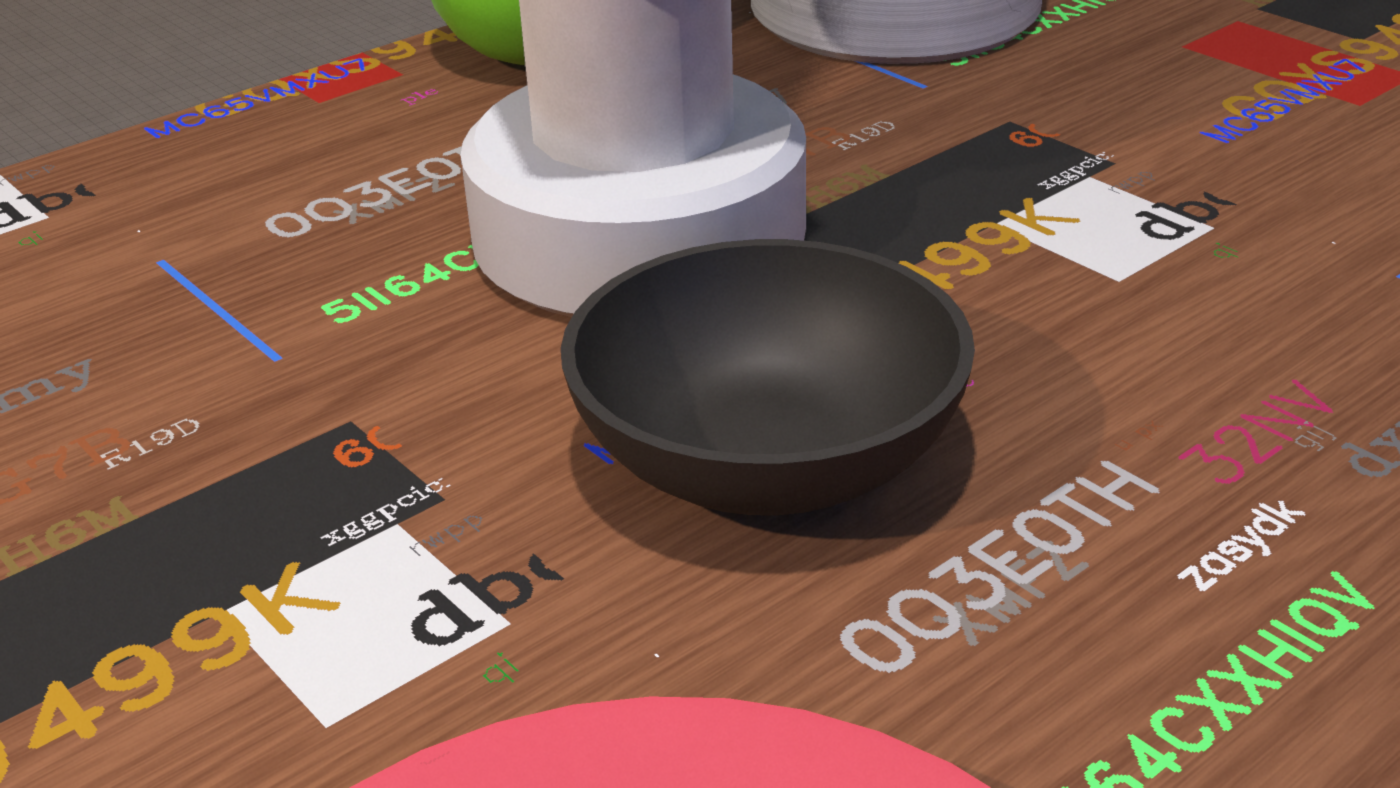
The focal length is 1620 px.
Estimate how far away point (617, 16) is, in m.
0.383
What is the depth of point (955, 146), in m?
0.491
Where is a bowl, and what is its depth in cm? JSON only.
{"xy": [767, 372], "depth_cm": 38.4}
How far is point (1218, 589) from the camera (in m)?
0.323
